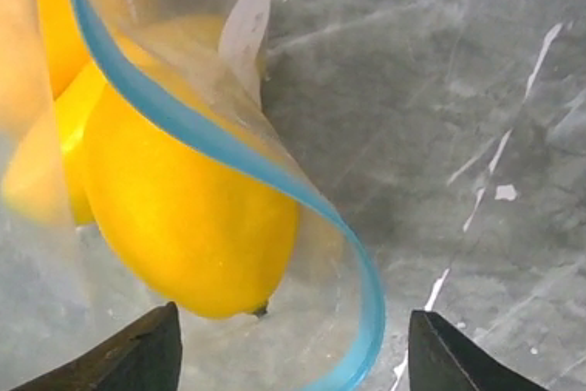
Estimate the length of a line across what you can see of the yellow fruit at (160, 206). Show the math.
True span ≈ 7.0 cm
Opposite edges: (87, 162), (280, 279)
Span in the image = √((280 − 87)² + (279 − 162)²) = 226 px
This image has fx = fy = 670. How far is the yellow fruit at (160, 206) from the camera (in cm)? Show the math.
Distance from the camera = focal length × true span / span in the image = 670 × 7.0 / 226 = 20.8 cm
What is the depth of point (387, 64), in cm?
26.9
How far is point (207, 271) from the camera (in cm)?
19.9
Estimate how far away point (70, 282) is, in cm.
35.4
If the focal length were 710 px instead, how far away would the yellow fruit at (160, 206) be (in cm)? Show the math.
Distance from the camera = focal length × true span / span in the image = 710 × 7.0 / 226 = 22.0 cm
